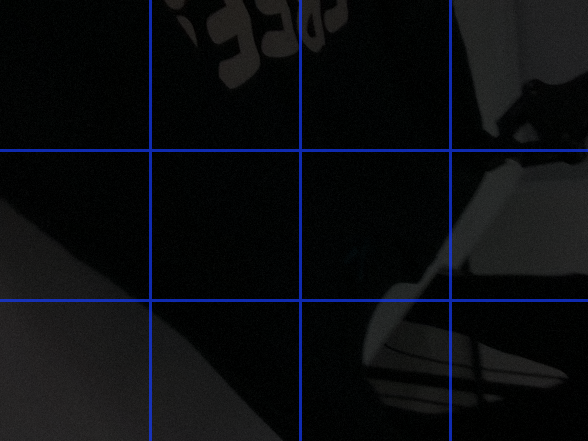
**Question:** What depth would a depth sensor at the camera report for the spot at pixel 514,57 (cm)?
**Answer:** Approx. 79.0 cm

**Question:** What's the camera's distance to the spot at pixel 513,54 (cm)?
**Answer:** Approx. 78.6 cm

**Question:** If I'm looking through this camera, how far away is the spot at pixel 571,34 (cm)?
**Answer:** Approx. 75.8 cm

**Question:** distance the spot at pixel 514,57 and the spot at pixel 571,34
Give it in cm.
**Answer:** Approx. 7.5 cm

